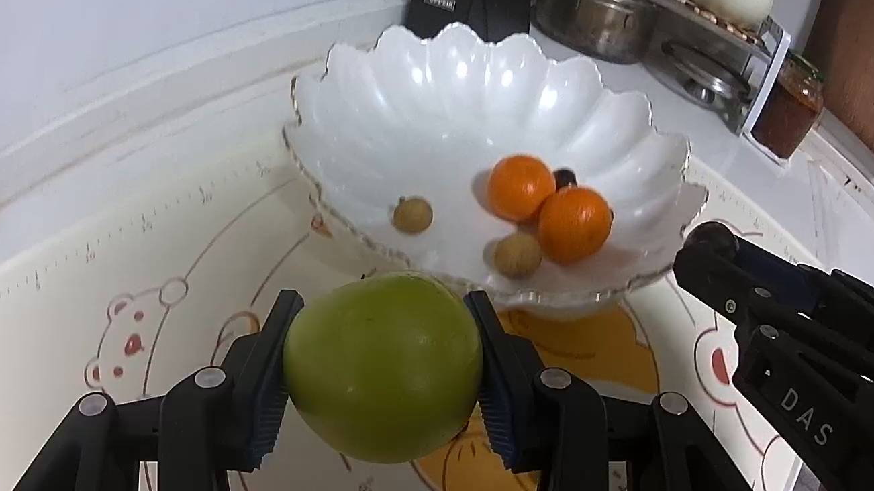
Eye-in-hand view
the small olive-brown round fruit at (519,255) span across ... 1.1 inches
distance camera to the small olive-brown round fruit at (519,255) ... 8.7 inches
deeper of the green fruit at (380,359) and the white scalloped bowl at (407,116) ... The white scalloped bowl
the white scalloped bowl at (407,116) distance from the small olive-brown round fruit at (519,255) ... 6.4 inches
